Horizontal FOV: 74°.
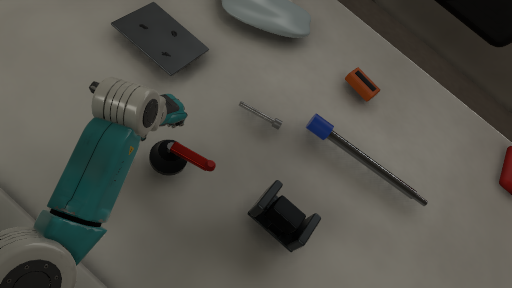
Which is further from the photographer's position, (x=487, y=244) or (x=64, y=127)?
(x=487, y=244)

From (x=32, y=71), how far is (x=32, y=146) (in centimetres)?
16.5

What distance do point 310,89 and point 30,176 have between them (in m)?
0.647

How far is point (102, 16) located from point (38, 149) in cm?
35.4

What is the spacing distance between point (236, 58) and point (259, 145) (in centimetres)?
24.8

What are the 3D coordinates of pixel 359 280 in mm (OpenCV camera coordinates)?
(209, 276, 687)

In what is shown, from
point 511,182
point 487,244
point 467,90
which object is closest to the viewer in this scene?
point 487,244

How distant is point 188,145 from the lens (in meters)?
0.699

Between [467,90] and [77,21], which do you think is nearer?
[77,21]

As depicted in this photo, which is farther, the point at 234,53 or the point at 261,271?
the point at 234,53

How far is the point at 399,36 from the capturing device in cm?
250.6

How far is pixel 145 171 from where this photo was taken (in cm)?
64.3

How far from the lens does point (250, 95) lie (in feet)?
2.682

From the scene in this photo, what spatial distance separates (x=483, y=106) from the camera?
8.025ft

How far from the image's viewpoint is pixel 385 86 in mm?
1008

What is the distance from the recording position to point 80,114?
65.3cm

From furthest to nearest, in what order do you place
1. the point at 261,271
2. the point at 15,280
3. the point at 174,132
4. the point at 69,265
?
the point at 174,132 > the point at 261,271 > the point at 69,265 > the point at 15,280

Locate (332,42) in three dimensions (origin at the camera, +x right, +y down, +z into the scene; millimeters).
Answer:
(230, -305, 1022)

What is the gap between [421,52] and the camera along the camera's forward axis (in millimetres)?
2504

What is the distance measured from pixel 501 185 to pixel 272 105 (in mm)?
702

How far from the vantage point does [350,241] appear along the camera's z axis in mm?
722

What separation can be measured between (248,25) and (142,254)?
2.123ft

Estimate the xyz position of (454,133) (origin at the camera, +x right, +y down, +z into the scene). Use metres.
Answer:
(0.593, -0.031, 1.014)
